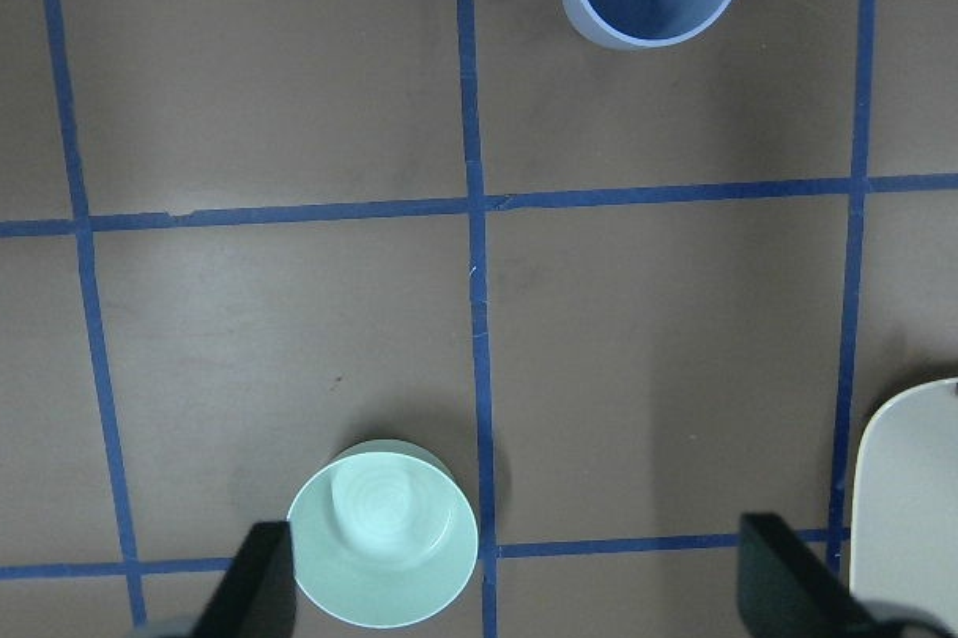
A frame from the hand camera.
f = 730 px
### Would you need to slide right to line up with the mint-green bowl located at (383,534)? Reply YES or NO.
NO

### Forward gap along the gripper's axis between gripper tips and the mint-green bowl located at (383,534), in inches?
Around 12.5 in

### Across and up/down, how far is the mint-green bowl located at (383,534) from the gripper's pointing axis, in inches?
Left: 2.5 in; down: 6.0 in

